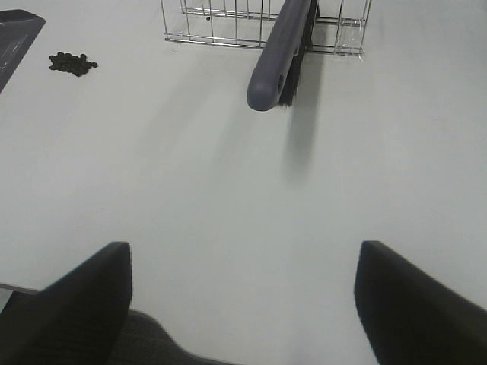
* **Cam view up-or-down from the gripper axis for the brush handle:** Up
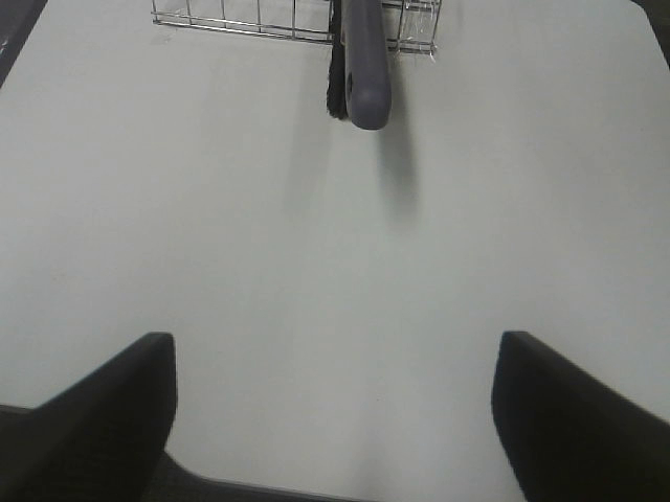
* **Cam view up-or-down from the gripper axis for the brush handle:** Up
